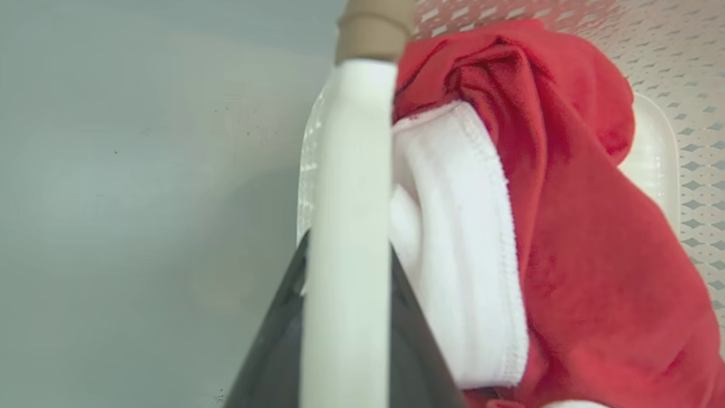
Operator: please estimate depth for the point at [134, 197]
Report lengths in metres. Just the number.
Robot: 0.315
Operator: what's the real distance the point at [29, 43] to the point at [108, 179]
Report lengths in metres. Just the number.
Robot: 0.110
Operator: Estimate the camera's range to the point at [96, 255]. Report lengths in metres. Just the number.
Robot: 0.308
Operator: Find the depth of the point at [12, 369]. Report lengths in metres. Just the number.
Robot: 0.281
